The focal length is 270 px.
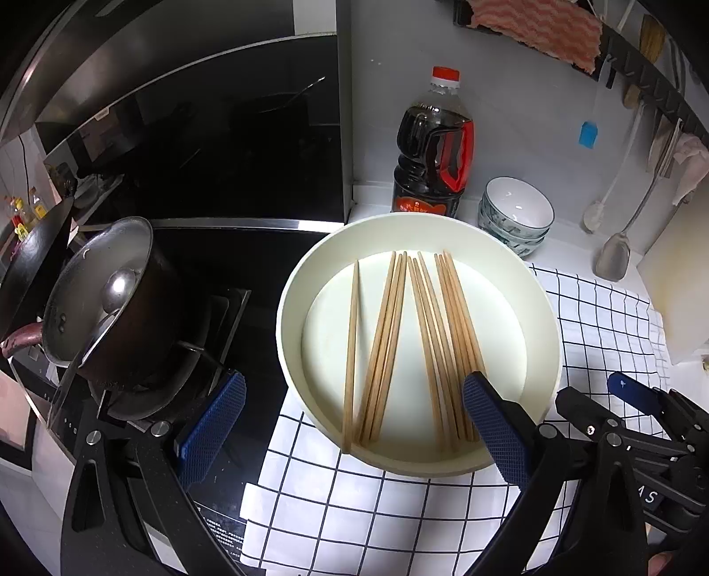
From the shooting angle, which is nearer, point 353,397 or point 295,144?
point 353,397

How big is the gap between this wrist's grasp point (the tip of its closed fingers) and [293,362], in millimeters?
123

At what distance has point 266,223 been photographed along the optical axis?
0.42m

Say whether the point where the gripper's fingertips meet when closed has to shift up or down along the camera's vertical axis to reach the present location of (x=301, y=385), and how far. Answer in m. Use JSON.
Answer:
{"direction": "down", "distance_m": 0.043}

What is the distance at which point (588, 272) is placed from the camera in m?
0.38

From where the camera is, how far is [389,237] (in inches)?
13.17

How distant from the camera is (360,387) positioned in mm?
251

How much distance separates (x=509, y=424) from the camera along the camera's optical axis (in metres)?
0.07

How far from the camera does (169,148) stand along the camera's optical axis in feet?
1.02

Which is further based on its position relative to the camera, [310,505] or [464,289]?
[464,289]

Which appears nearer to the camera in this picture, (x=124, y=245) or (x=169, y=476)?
(x=169, y=476)

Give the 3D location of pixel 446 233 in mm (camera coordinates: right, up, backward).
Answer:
(116, 80, -325)

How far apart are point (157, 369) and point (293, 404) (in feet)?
0.50

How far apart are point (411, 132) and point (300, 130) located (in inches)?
5.42

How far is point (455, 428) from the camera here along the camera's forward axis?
0.23m

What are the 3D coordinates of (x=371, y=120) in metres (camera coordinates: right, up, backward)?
(0.024, 0.259, -0.340)

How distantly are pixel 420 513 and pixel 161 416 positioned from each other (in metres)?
0.31

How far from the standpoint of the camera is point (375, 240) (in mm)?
331

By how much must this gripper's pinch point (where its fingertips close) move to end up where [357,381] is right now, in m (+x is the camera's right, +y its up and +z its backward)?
(0.003, -0.048, -0.126)

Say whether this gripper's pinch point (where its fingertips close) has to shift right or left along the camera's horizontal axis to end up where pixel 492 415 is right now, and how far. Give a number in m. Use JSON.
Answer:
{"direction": "right", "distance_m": 0.049}

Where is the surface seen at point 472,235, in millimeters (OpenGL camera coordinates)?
(146, 75, -310)

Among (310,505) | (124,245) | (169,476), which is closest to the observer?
(169,476)

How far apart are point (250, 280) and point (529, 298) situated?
0.36 metres

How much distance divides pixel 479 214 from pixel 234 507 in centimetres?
48.8

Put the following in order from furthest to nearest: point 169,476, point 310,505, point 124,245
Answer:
point 124,245 > point 310,505 > point 169,476

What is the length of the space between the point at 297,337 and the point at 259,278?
0.442 feet

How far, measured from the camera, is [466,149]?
0.855ft
